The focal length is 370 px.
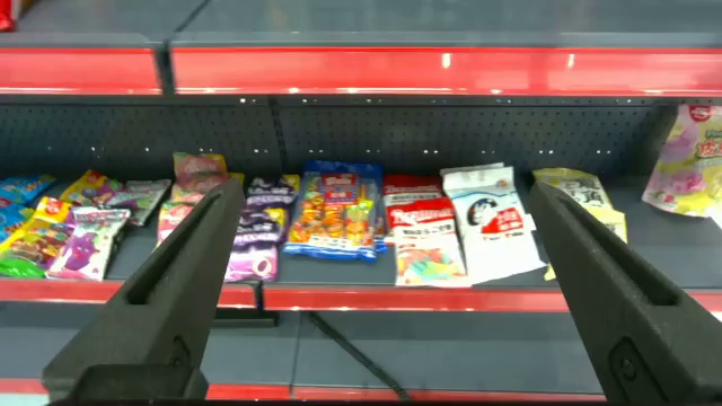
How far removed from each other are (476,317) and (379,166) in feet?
1.70

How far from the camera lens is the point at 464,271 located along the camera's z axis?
63.3cm

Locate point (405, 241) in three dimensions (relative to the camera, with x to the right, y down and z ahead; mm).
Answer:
(82, 55, 647)

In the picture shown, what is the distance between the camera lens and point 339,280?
2.059ft

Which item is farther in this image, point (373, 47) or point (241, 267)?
point (241, 267)

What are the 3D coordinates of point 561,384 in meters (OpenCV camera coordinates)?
(0.494, 0.422, 0.895)

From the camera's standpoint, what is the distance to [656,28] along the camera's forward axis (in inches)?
12.86

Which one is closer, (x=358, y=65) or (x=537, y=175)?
(x=358, y=65)

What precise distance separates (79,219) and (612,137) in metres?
1.06

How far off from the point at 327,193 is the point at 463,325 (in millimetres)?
550

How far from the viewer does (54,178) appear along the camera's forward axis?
822 mm

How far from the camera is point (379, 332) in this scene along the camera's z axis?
97.2 cm

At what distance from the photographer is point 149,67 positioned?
34.0 cm

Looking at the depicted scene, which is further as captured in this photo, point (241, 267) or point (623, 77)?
point (241, 267)

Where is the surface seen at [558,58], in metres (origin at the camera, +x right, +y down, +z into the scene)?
(0.175, -0.133, 0.319)

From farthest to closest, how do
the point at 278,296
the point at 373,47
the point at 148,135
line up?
1. the point at 148,135
2. the point at 278,296
3. the point at 373,47

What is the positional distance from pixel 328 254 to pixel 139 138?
47.8 centimetres

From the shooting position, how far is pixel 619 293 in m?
0.08

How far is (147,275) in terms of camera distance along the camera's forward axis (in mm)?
85

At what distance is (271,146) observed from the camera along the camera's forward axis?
0.77m

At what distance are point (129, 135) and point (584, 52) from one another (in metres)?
0.80

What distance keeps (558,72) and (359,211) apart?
0.43m

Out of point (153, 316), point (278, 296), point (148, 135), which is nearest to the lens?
point (153, 316)
